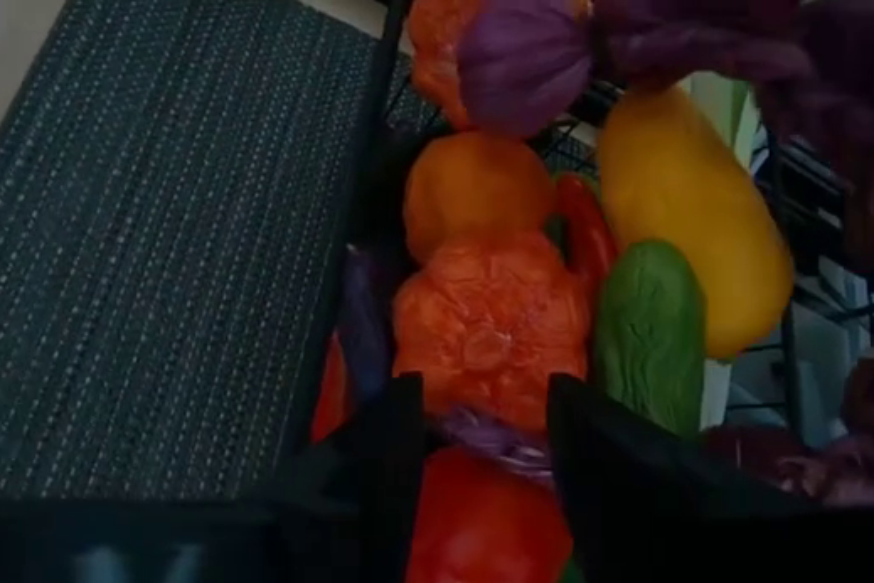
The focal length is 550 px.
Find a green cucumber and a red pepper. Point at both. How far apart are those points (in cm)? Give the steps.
Green cucumber: pixel (650, 337), depth ≈ 17.4 cm
Red pepper: pixel (482, 540), depth ≈ 16.1 cm
Offset in the image plane ≈ 8.1 cm
Depth offset = 17.4 - 16.1 = 1.3 cm
Distance = √(offset in the image plane² + depth offset²) = √(8.1² + 1.3²) = 8.2 cm
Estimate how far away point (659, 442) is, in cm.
7.6
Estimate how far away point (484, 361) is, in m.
0.183
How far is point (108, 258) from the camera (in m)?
0.246
